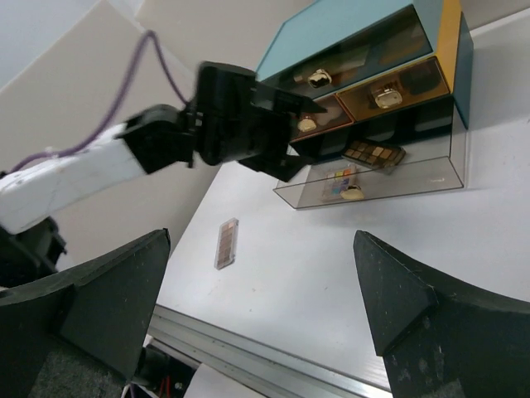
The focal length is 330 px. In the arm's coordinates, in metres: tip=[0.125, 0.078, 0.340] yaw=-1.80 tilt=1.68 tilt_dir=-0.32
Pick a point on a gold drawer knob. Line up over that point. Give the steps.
Gold drawer knob: pixel (320, 78)
Spot straight below the gripper: below the image
Gap right in the image ≈ 0.004 m
Gap up in the image ≈ 0.416 m
Image right, in the arm's axes = (cos(yaw), sin(yaw)) = (cos(-1.80), sin(-1.80)) = (-0.227, -0.974)
Image up, in the arm's axes = (-sin(yaw), cos(yaw)) = (0.974, -0.227)
Move = gap right * image right + gap up * image up = 0.004 * (-0.227, -0.974) + 0.416 * (0.974, -0.227) = (0.404, -0.098) m
Target = tip + move = (0.125, 0.078) + (0.404, -0.098) = (0.529, -0.020) m
Length of the move = sqrt(0.404^2 + (-0.098)^2) = 0.416 m
Lined up to begin with (within 0.02 m)? 0.416 >= 0.02, so no
